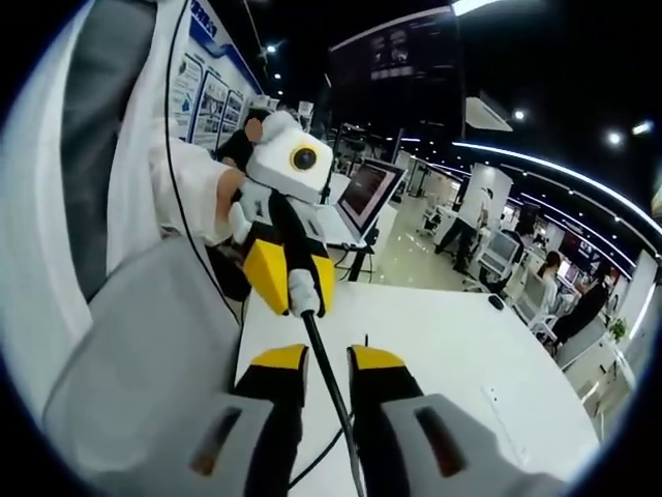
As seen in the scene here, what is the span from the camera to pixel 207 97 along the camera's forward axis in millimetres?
1804

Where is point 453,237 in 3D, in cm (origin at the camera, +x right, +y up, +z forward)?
(212.8, 20.0, 335.9)

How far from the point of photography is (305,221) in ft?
0.62

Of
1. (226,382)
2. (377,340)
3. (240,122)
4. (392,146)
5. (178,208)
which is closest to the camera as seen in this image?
(178,208)

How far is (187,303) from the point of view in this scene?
0.870ft

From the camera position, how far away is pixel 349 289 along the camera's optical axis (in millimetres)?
663

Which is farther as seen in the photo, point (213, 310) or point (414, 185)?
point (414, 185)

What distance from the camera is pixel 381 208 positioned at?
0.57m

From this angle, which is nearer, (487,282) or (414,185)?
(487,282)

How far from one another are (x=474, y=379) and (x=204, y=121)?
3.12 m

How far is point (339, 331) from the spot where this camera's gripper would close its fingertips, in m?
0.39

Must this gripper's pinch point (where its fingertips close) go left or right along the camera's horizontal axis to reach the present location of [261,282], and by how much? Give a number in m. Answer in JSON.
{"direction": "left", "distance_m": 0.048}

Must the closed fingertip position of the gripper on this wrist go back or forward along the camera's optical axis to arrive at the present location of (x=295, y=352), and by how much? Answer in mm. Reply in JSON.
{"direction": "back", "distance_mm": 30}

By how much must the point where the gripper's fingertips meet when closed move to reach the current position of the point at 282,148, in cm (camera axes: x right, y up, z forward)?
(-4.7, 15.2, 5.3)

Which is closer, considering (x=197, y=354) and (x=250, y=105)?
(x=197, y=354)

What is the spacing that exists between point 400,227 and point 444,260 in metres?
1.39

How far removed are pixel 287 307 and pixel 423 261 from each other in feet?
11.04

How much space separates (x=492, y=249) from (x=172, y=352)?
3076 mm

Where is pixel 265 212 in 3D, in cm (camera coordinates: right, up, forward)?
(-5.1, 2.8, 16.4)

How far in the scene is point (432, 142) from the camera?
4752 millimetres

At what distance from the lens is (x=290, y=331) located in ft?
1.49

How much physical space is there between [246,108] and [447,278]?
453.2 centimetres

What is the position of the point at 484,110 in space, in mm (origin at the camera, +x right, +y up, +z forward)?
(2103, 1901, 1959)

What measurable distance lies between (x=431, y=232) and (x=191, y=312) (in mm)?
4571

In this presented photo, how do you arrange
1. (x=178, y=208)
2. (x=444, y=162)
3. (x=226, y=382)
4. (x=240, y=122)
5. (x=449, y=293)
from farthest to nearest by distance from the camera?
1. (x=444, y=162)
2. (x=240, y=122)
3. (x=449, y=293)
4. (x=226, y=382)
5. (x=178, y=208)

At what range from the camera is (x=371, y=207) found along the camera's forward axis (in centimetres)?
61.1

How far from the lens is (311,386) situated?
0.34 meters
